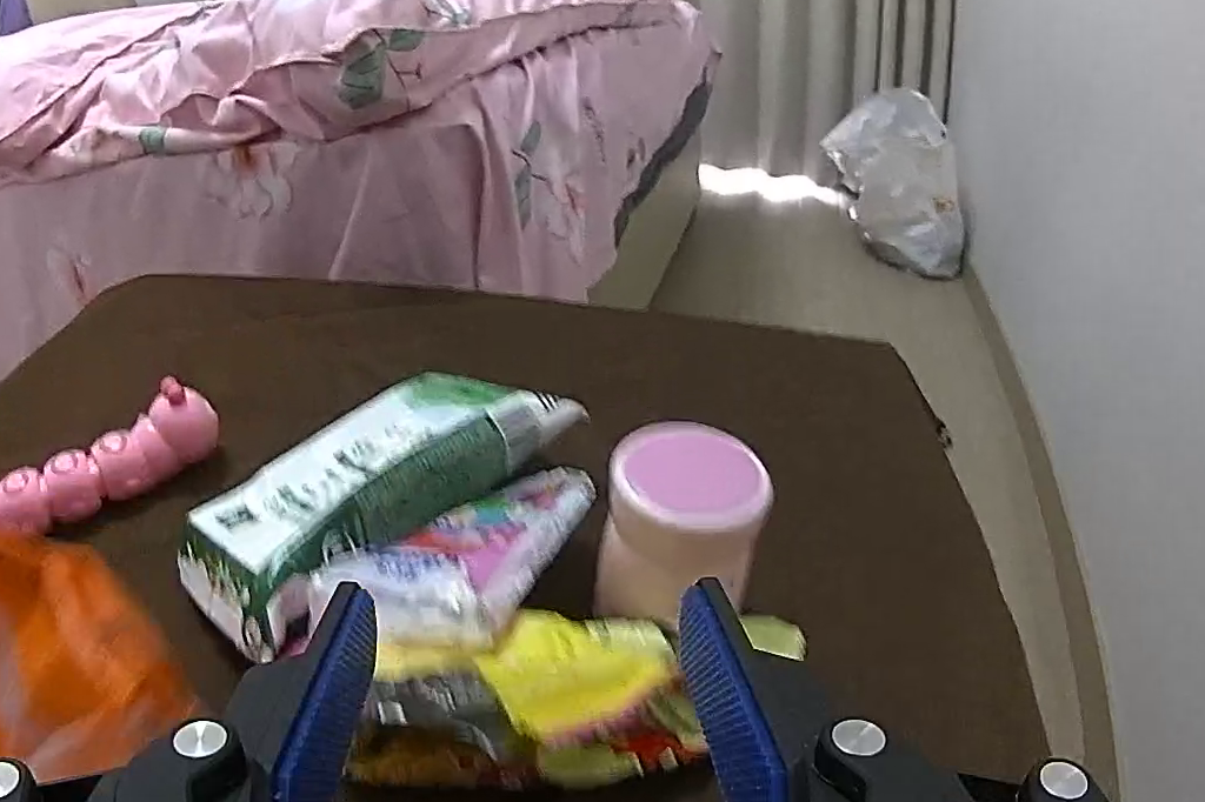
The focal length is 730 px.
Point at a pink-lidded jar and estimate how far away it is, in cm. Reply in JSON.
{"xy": [692, 495], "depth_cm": 21.2}
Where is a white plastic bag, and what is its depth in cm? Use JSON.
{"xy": [894, 160], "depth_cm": 147.8}
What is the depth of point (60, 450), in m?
0.319
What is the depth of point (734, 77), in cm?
195.4
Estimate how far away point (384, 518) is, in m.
0.243
